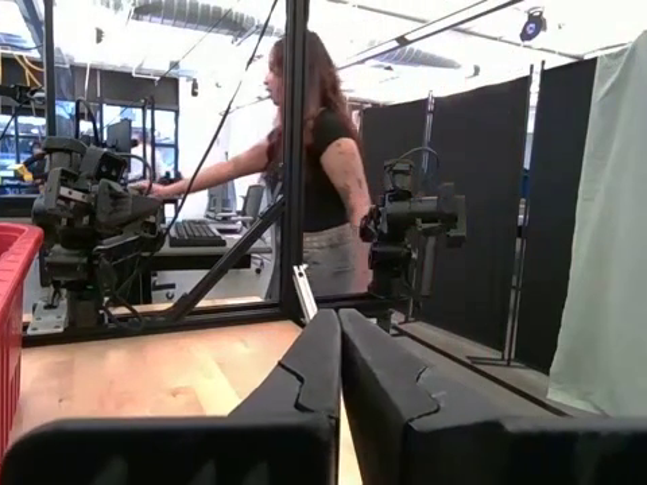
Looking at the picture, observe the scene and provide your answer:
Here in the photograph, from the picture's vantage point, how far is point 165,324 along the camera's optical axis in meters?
0.786

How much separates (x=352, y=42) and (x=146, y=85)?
7.018 ft

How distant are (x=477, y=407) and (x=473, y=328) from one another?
2.666 meters

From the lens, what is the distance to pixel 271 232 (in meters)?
0.895

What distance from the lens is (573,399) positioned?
2.048m

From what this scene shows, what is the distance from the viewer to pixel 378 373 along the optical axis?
7.3 cm

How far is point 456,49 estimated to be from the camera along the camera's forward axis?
4.269m

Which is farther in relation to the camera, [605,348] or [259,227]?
[605,348]

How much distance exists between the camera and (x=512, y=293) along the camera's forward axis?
235.0 centimetres

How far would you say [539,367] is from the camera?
228.9cm

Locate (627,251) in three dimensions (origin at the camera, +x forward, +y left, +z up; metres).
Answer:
(1.830, -1.226, -0.036)

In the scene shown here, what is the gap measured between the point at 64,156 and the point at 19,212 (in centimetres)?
69.1

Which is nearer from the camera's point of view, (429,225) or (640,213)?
(429,225)

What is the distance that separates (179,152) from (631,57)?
12.593 ft

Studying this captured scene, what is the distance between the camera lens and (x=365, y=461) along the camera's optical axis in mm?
81

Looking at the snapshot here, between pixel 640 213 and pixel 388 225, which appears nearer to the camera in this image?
pixel 388 225

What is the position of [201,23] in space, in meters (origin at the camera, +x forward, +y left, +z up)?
(3.441, 0.982, 1.758)
